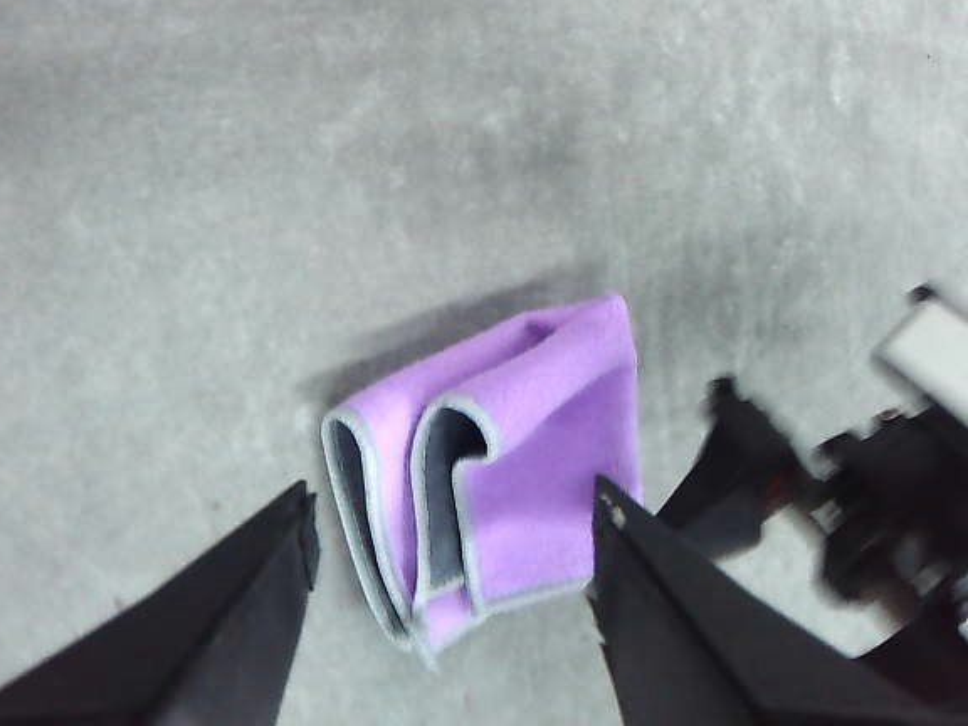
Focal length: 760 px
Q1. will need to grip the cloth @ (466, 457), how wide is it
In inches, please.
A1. Maybe 5.4 inches.

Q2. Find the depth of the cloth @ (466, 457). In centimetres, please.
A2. 29.6 centimetres or so.

